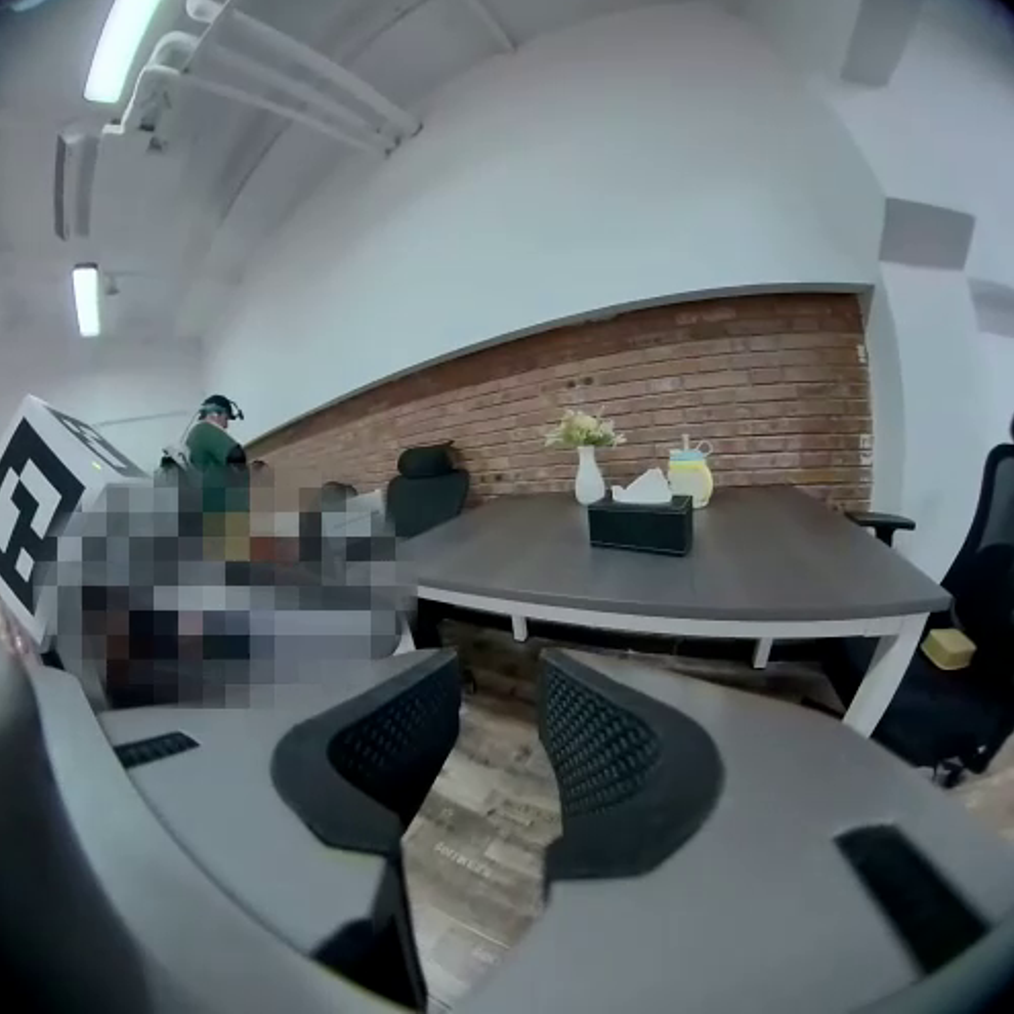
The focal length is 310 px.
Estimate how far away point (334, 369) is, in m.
1.585
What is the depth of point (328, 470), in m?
2.007
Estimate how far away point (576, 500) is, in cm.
111.0
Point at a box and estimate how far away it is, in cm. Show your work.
Position in the image: (640, 523)
Opposite edges: (588, 526), (693, 526)
Span in the image = 693 - 588 = 105 px
True span ≈ 21.5 cm
Depth = focal length · true span / span in the image = 310 · 21.5 / 105 = 63.5 cm
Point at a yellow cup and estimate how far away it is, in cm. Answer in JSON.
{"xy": [691, 474], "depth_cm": 79.4}
